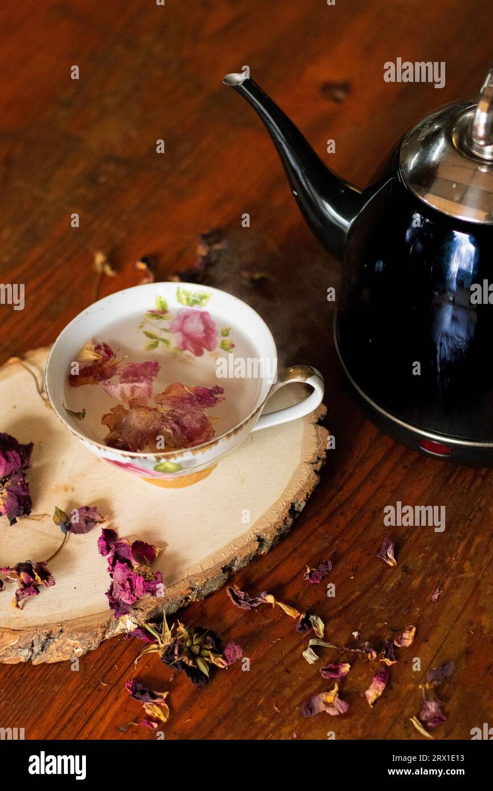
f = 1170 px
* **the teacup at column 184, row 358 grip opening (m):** 0.087
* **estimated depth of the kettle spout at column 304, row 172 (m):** 0.505
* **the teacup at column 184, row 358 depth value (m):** 0.514
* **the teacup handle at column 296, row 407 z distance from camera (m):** 0.492
